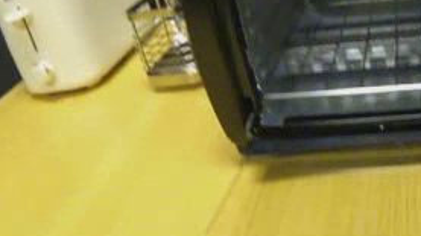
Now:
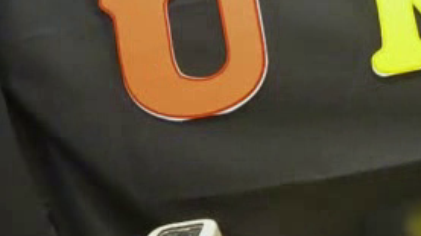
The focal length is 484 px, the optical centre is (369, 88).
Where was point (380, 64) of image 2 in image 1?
out of view
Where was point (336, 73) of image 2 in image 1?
out of view
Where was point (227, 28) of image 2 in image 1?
out of view
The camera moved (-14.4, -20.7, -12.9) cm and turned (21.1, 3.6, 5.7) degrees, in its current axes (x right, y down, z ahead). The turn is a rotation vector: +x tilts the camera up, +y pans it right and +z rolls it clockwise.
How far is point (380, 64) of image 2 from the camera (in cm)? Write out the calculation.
In image 1: out of view, so can't triangulate
Estimated depth ≈ 82.6 cm
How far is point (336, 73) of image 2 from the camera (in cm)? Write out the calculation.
In image 1: out of view, so can't triangulate
Estimated depth ≈ 82.0 cm
